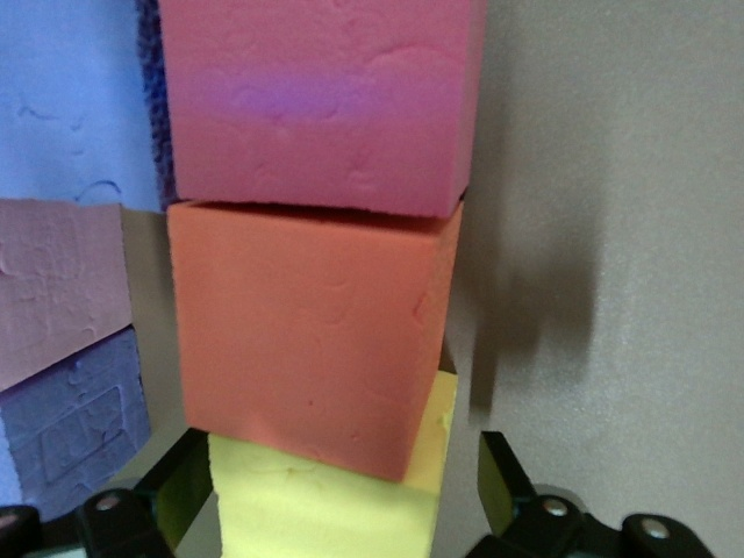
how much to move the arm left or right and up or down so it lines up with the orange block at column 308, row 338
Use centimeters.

left by 0.4 centimeters, up by 5.5 centimeters

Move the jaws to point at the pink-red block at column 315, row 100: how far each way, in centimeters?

left by 0.1 centimeters, up by 10.3 centimeters

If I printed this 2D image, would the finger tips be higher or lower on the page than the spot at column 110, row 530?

higher

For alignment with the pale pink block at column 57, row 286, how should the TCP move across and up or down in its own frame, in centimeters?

left by 9.8 centimeters, up by 6.2 centimeters

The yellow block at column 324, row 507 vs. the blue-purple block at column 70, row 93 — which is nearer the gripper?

the yellow block

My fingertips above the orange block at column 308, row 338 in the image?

no

